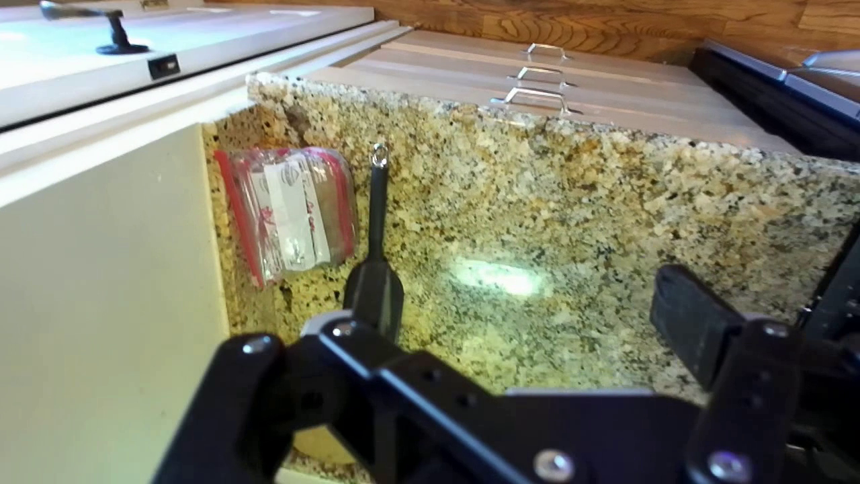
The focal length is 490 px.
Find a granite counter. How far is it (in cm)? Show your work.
Pixel: (537, 202)
Endpoints: (213, 205), (808, 298)
Size in the image = √((808 - 213)² + (298 - 205)²) = 602 px
Actual size ≈ 77.3 cm
Distance from the camera = focal length × actual size / size in the image = 490 × 77.3 / 602 = 62.9 cm
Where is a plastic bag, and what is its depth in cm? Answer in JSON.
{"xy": [292, 208], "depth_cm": 64.4}
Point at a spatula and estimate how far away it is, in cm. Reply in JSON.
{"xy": [376, 283], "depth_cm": 14.9}
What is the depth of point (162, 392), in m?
0.614
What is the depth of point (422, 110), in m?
0.624
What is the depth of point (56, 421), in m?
0.464
